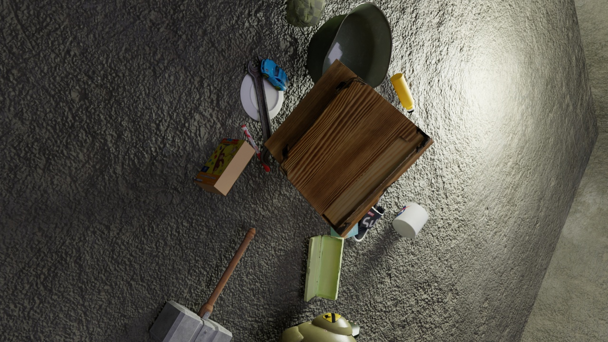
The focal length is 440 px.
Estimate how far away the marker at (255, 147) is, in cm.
109.7
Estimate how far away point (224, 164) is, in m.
0.98
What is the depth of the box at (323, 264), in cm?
126.5
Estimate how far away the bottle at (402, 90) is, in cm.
146.3
